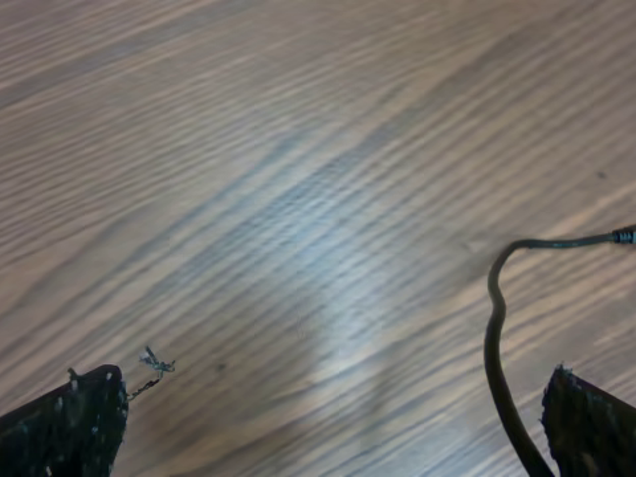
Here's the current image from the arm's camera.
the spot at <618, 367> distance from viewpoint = 0.234 m.
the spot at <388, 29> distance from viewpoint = 0.261 m.
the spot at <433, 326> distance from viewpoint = 0.231 m.
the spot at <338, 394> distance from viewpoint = 0.222 m.
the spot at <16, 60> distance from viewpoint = 0.241 m.
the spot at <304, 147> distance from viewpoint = 0.244 m.
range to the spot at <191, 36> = 0.251 m.
